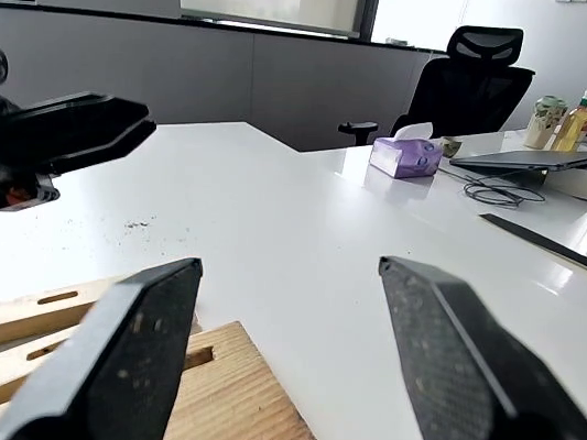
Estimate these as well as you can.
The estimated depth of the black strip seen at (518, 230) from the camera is 55.9 cm.
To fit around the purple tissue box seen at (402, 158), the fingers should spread 8.2 cm.
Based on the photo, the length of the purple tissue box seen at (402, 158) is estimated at 14.9 cm.
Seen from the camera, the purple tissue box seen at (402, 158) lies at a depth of 70.0 cm.
